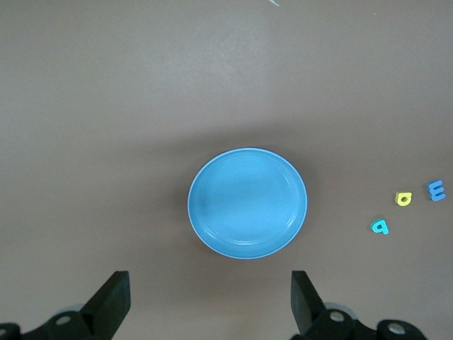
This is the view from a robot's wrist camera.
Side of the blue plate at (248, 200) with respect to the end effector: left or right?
Right.

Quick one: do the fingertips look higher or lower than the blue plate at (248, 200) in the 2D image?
Lower.

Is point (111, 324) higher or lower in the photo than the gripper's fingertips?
Lower.

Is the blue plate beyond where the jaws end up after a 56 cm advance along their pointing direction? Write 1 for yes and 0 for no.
0

